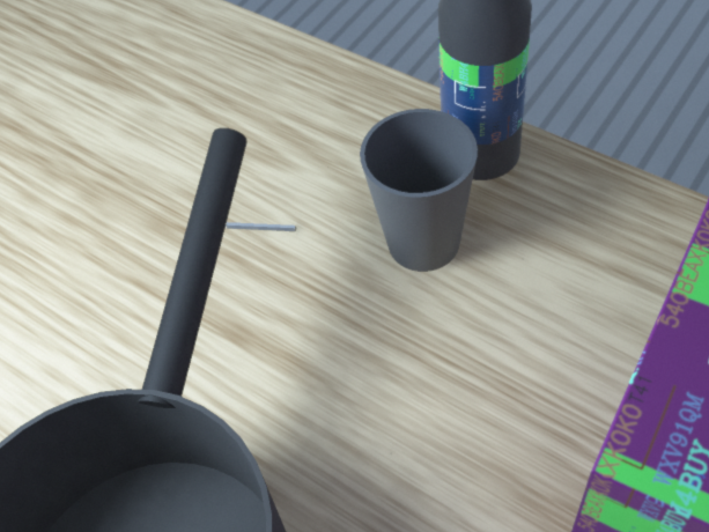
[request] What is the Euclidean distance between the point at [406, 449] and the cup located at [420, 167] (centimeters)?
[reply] roughly 19.2 centimeters
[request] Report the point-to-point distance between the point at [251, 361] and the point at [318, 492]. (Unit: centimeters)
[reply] roughly 10.3 centimeters
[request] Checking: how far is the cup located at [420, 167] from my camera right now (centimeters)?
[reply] roughly 60.2 centimeters
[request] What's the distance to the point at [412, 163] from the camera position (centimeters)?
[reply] roughly 59.9 centimeters
